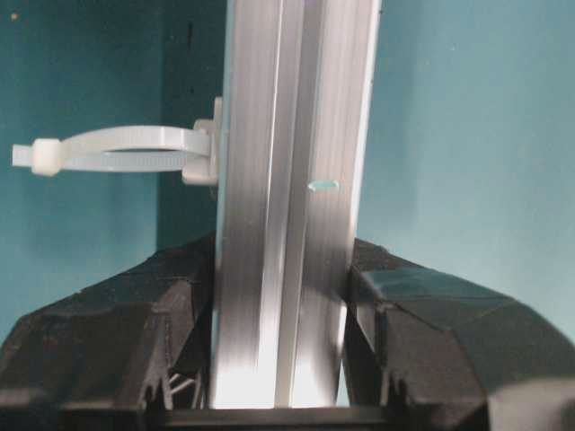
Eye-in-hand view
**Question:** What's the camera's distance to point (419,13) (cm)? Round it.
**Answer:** The depth is 17 centimetres.

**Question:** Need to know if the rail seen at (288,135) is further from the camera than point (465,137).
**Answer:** no

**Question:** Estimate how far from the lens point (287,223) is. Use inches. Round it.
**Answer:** I'd say 5 inches.

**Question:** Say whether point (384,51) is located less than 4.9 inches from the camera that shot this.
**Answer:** no

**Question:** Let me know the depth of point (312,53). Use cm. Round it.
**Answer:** That's 12 centimetres.

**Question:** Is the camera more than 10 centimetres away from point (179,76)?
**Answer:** yes

